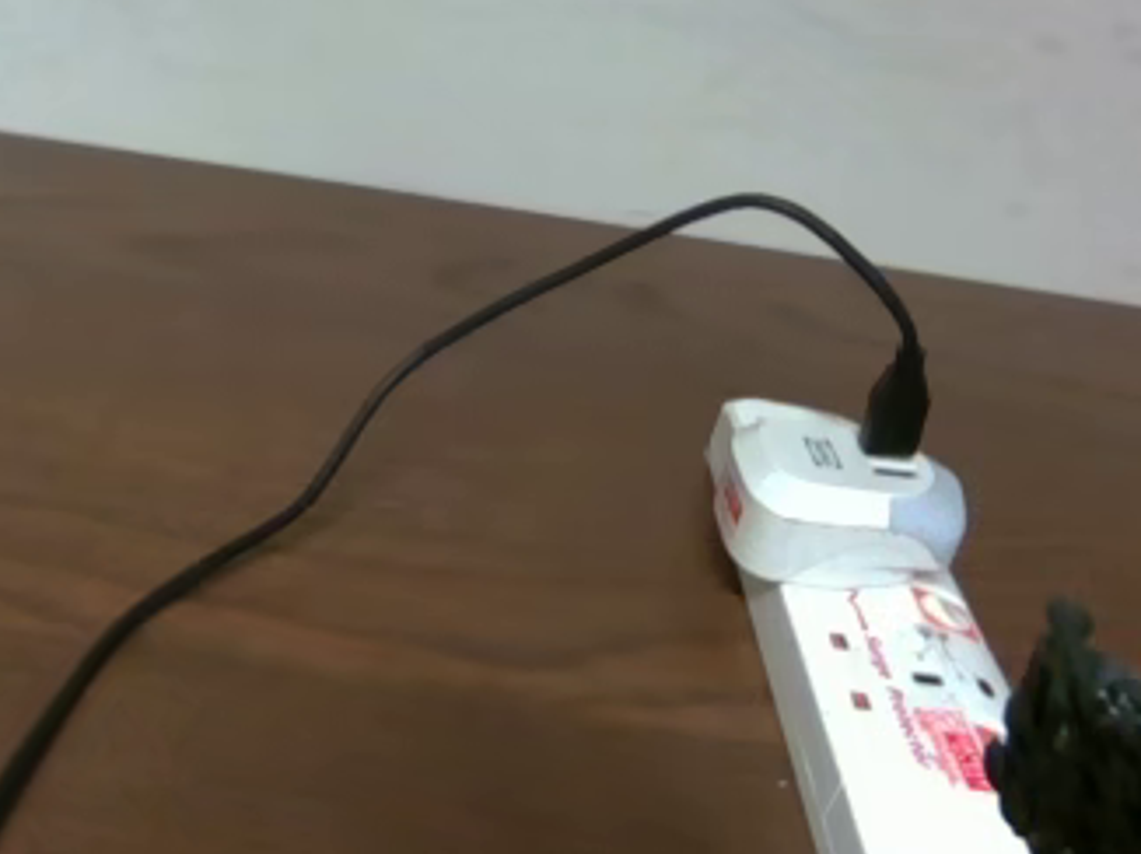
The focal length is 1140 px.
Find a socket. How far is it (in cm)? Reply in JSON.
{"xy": [887, 743], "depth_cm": 29.0}
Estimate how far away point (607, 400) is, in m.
0.458
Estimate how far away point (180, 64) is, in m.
0.596
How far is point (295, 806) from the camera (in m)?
0.281
